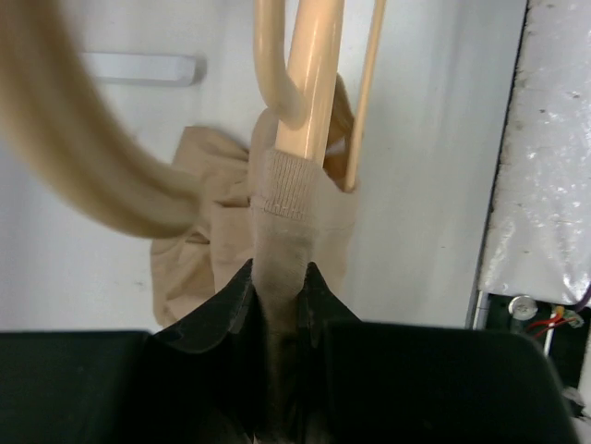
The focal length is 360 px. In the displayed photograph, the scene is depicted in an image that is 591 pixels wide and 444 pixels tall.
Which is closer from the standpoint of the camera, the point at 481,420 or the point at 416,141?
the point at 481,420

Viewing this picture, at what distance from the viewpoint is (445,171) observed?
1.360 ft

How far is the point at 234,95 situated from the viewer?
1.434 ft

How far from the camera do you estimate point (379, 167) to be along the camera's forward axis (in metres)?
0.42

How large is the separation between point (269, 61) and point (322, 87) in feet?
0.09

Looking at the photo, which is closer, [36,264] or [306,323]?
[306,323]

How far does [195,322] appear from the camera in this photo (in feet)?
0.28

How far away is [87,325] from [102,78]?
327 mm

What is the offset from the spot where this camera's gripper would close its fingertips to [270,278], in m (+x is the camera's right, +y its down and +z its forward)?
(-0.001, -0.002, -0.042)

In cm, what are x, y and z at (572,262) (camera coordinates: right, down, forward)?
(31.9, 3.9, 40.5)

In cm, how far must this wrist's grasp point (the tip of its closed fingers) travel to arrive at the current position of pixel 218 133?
30.8

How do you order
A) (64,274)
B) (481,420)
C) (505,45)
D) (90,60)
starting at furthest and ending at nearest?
(64,274)
(90,60)
(505,45)
(481,420)

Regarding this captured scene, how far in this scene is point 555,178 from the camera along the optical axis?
39.9 centimetres

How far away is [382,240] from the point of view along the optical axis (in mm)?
432

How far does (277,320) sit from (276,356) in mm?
10

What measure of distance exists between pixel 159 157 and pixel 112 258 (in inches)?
5.91

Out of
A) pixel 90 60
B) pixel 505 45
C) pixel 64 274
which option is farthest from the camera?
pixel 64 274

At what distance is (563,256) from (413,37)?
301 mm

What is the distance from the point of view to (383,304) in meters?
0.44

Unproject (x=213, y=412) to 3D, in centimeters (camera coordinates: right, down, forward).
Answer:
(-1.4, 3.3, 6.3)

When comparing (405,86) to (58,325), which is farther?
(58,325)

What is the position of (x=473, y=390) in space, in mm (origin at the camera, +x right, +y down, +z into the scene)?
(15, 14, 30)

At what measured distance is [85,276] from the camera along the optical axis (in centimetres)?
48.8

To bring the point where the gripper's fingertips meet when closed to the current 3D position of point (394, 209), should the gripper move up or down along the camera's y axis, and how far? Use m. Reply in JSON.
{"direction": "up", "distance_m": 0.038}

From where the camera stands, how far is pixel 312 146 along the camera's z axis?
120 millimetres

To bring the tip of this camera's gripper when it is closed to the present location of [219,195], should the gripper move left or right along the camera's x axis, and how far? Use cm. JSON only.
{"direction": "left", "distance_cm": 8.0}

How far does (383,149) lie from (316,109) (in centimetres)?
32.1
